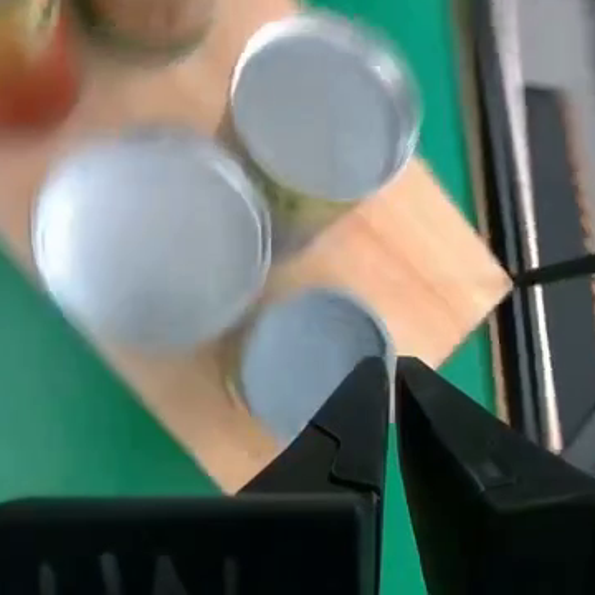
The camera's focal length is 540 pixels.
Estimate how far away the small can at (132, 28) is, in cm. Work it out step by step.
Actual size ≈ 5.5 cm
Edges: (90, 28), (209, 28)
Size in pixels = 209 − 90 = 119 px
Depth = focal length × actual size ÷ size in pixels = 540 × 5.5 ÷ 119 = 25.0 cm
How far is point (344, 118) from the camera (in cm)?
18.6
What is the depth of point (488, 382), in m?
0.355
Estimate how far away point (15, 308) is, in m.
0.265
